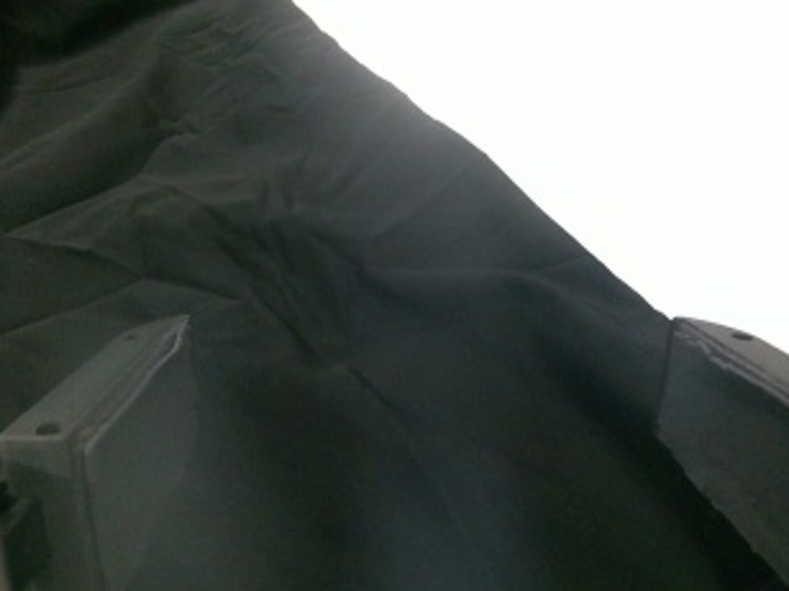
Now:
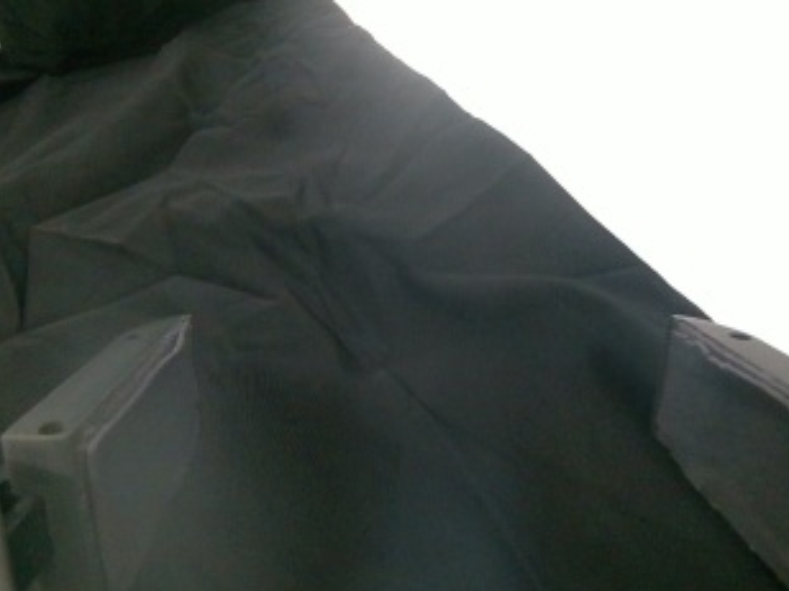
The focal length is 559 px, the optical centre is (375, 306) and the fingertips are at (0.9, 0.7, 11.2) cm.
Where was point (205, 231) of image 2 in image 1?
[172, 235]
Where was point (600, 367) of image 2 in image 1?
[549, 356]
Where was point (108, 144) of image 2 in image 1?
[81, 152]
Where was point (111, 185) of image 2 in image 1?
[81, 192]
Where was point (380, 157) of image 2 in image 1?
[341, 159]
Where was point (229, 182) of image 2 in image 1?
[195, 187]
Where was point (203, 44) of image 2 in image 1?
[173, 53]
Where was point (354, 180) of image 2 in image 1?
[316, 182]
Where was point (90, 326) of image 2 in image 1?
[60, 329]
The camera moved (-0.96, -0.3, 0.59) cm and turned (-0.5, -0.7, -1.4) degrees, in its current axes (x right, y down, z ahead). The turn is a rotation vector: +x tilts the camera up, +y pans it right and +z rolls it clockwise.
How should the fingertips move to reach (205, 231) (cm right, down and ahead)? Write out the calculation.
Same point in image 1: (172, 235)
Lens distortion: small
Without the rotation = (172, 235) rotated by (0.5, 0.7, 1.4) degrees = (181, 226)
Parallax in x = 181 - 205 = -24 px
Pixels from centre = 181 - 375 = -194 px
Depth = (focal length × move right - pixels from centre × move ahead) / parallax = (559 × (-0.96) - (-194) × 0.59) / (-24) = (-536.64 - (-114.46)) / (-24) = -422.18 / (-24) = 17.6 cm
Right of the camera = (x - centre x) × depth / focal length = (205 - 375) × 17.6 / 559 = -5.4 cm
Down from the camera = (y - centre y) × depth / focal length = (231 - 306) × 17.6 / 559 = -2.4 cm
Offset = (right, down, depth) - fingertips = (-5.4, -2.4, 17.6) - (0.9, 0.7, 11.2) = (-6.3, -3.1, 6.4) cm
If I closed now, would that point be between the fingertips? no
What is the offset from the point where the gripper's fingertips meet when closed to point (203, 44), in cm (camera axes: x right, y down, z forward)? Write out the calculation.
Same point in image 1: (173, 53)
Lens distortion: small
Without the rotation = (173, 53) rotated by (0.5, 0.7, 1.4) degrees = (186, 43)
Parallax in x = 186 - 203 = -17 px
Pixels from centre = 186 - 375 = -189 px
Depth = (focal length × move right - pixels from centre × move ahead) / parallax = (559 × (-0.96) - (-189) × 0.59) / (-17) = (-536.64 - (-111.51)) / (-17) = -425.13 / (-17) = 25.0 cm
Right of the camera = (x - centre x) × depth / focal length = (203 - 375) × 25.0 / 559 = -7.7 cm
Down from the camera = (y - centre y) × depth / focal length = (44 - 306) × 25.0 / 559 = -11.7 cm
Offset = (right, down, depth) - fingertips = (-7.7, -11.7, 25.0) - (0.9, 0.7, 11.2) = (-8.6, -12.4, 13.8) cm
If I closed now, would that point be between the fingertips? no
